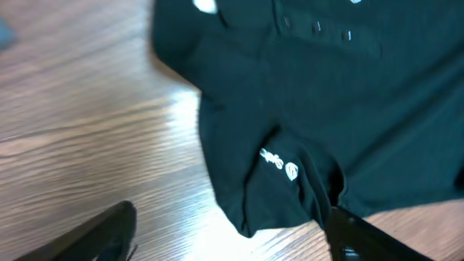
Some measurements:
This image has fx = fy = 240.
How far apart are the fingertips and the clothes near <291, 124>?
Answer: 18.2 centimetres.
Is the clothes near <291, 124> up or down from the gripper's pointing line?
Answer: Down.
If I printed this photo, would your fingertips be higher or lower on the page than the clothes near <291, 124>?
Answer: Lower.
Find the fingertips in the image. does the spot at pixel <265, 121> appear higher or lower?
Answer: Higher.
